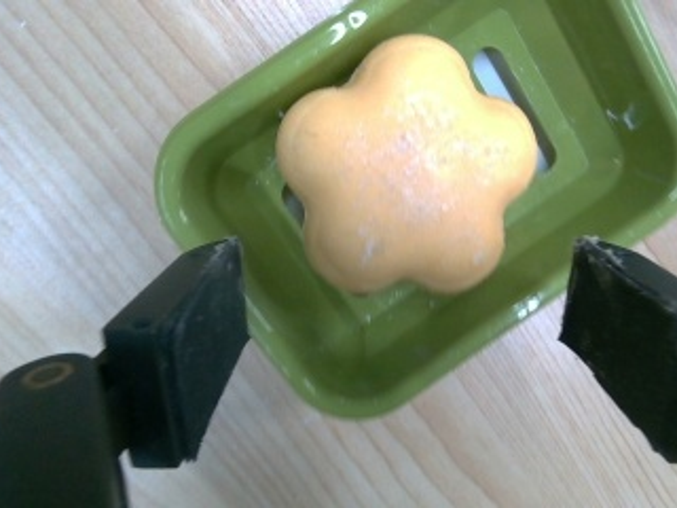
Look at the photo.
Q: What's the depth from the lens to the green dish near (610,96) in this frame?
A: about 0.115m
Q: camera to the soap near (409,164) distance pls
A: about 0.083m
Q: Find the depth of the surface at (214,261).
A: about 0.083m
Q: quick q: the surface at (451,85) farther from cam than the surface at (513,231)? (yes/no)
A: no
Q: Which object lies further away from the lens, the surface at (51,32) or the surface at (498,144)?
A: the surface at (51,32)
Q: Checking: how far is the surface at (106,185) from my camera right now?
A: about 0.146m
